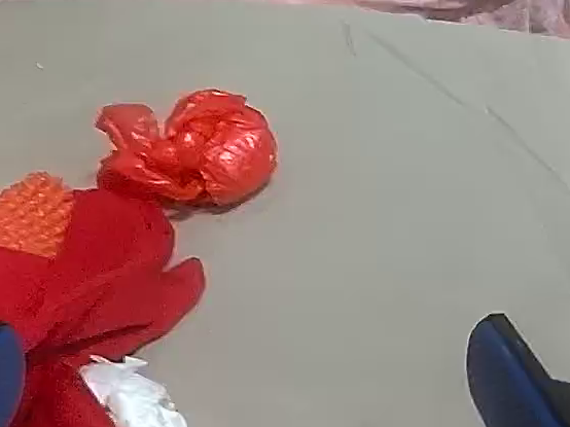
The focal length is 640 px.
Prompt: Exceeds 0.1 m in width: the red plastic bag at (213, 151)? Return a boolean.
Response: false

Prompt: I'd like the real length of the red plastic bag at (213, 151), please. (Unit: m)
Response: I'd put the red plastic bag at (213, 151) at 0.073 m.

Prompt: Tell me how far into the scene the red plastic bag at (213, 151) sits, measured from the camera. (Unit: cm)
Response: It's about 27.8 cm away.

